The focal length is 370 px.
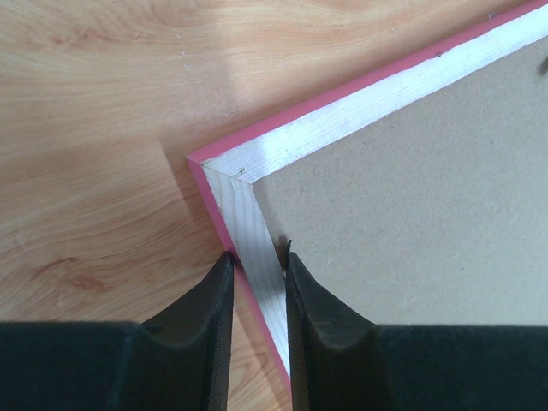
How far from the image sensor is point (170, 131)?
0.420 feet

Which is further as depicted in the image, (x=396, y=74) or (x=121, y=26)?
(x=396, y=74)

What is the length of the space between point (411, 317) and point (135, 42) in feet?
0.616

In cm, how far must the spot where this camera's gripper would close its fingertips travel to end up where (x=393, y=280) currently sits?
7.9

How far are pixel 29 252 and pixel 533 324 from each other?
1.049ft

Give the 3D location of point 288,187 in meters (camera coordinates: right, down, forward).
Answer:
(0.006, -0.007, 0.148)

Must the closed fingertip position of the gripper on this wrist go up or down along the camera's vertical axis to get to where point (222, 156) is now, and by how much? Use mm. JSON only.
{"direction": "up", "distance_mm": 37}

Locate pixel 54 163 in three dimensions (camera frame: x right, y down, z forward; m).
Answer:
(-0.069, -0.013, 0.114)

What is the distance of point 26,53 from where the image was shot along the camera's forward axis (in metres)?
0.103

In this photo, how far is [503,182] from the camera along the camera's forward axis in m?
0.209

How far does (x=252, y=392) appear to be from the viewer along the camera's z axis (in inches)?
7.04

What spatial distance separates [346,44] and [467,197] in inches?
4.18

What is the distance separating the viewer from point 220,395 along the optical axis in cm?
6.4

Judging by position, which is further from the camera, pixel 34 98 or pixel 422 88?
pixel 422 88

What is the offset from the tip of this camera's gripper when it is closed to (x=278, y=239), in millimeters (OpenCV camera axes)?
(7, -6, 3)

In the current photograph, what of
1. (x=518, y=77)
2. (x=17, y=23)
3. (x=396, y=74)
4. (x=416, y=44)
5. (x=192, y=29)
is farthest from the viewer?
(x=518, y=77)

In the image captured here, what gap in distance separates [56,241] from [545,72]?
24.4cm

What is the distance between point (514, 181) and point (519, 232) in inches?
1.48

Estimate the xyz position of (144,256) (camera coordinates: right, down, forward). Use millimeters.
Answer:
(-48, 19, 135)

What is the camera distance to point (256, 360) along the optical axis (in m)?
0.174

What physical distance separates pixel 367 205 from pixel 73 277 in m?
0.122

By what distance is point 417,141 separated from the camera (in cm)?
17.0

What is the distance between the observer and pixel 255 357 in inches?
6.85

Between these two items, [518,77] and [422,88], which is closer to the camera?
[422,88]

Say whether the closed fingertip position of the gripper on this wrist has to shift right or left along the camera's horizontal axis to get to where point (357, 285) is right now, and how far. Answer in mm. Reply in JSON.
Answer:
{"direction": "right", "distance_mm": 45}

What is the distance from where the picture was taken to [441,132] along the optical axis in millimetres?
175

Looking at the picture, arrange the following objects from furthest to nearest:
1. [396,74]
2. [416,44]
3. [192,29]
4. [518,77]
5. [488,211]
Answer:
[488,211]
[518,77]
[416,44]
[396,74]
[192,29]
